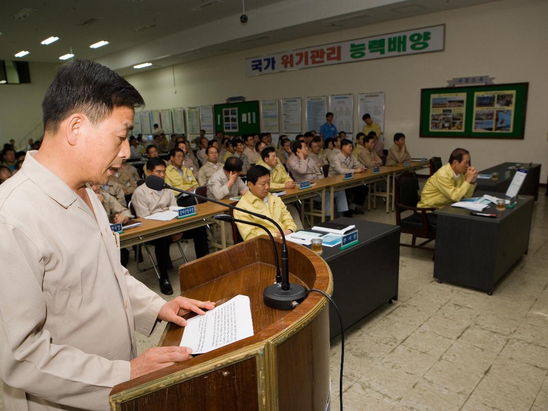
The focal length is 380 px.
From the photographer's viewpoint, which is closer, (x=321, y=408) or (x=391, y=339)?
(x=321, y=408)

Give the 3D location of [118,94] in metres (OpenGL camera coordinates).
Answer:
(-0.35, 0.25, -0.85)

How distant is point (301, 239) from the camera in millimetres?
2465

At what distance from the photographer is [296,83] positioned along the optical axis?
10.0 meters

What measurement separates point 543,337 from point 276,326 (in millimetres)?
2667

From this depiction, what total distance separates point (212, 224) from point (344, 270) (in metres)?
2.51

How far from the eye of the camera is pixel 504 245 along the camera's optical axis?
325 cm

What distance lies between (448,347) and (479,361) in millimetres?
199

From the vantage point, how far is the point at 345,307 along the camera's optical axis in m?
2.52

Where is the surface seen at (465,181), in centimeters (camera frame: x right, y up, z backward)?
(191, 23, -379)

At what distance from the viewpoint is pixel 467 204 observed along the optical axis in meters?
3.50

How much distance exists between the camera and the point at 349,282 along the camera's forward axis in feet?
8.30

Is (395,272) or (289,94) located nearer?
(395,272)

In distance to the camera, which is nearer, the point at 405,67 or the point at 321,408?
the point at 321,408

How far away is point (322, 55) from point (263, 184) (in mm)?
7255

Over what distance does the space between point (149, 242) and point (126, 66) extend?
11056mm

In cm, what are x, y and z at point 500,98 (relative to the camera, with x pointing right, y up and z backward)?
(426, 201, -717)

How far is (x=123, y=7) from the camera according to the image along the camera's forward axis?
7.69 m

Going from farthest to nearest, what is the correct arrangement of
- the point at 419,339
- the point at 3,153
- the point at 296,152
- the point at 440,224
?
the point at 3,153
the point at 296,152
the point at 440,224
the point at 419,339

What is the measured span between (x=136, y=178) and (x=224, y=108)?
582cm

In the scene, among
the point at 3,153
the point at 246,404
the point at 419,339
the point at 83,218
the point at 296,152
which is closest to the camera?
the point at 246,404

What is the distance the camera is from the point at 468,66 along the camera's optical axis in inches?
290

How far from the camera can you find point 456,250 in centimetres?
329
